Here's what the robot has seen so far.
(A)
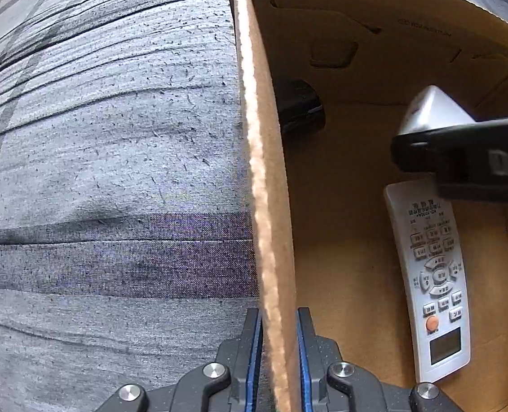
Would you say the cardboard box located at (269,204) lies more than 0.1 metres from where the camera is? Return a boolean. False
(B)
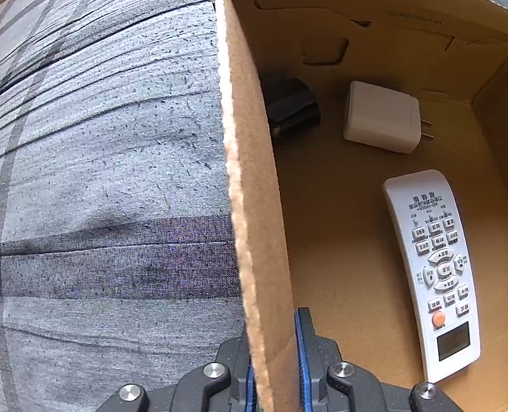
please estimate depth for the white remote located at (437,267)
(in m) 0.133
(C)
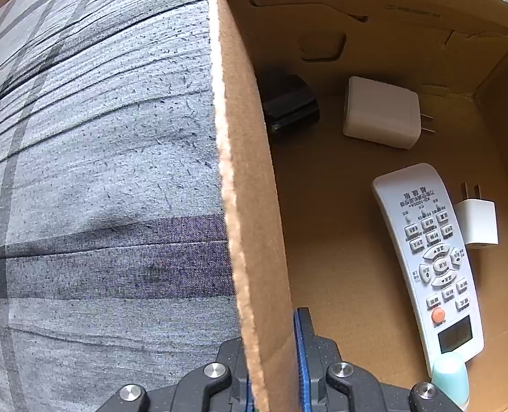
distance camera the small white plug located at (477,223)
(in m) 0.131
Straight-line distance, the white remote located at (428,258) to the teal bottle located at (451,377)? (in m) 0.072
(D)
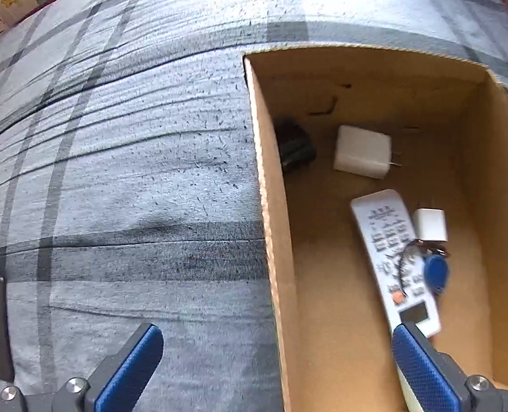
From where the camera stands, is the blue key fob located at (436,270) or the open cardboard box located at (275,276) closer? open cardboard box
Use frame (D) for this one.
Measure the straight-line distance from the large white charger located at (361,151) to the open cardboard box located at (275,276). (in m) 0.163
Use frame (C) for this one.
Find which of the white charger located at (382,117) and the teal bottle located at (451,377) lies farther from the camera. white charger
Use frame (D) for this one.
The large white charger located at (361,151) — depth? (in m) 0.233
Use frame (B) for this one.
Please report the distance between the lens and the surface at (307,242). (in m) 0.164
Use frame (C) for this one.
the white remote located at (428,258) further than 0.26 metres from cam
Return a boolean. False
